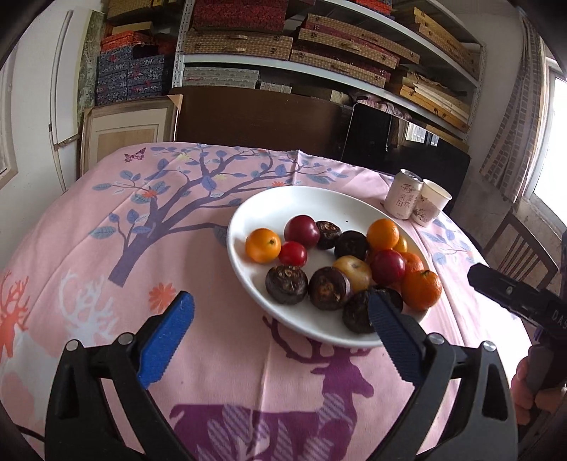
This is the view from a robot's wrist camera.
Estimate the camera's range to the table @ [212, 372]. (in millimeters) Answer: Approximately 139 millimeters
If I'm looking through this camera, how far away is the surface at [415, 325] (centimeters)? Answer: Approximately 7.3 centimeters
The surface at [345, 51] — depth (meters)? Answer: Approximately 0.770 meters
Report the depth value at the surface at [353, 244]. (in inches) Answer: Approximately 9.5 inches
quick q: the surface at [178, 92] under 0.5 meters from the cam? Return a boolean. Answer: False
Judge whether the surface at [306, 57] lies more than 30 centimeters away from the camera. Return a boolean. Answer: True
